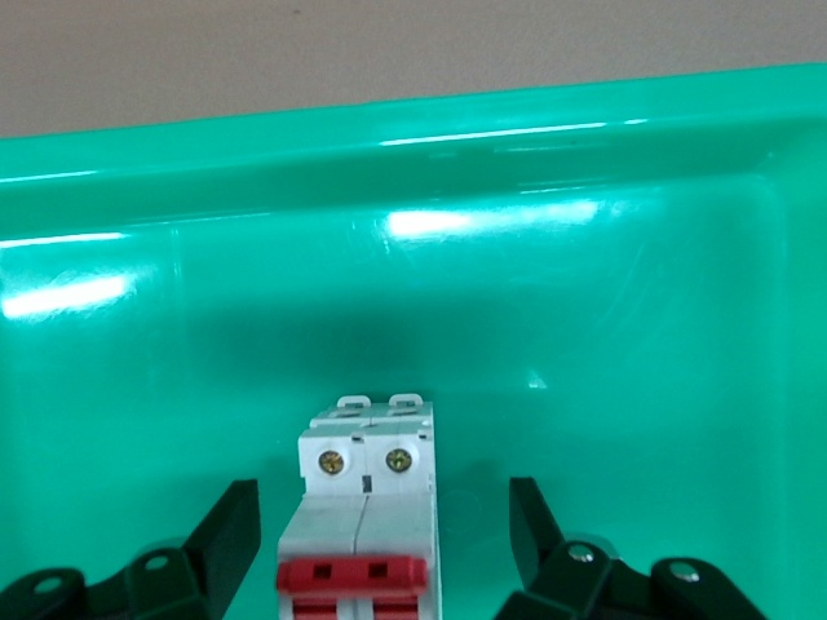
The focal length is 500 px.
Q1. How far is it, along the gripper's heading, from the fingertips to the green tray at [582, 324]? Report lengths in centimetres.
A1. 1.0 centimetres.

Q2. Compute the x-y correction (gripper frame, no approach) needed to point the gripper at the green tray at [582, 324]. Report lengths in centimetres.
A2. You'd move 6.7 centimetres to the right and 5.5 centimetres up.

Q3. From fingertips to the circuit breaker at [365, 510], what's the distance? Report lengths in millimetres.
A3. It's 39 millimetres.

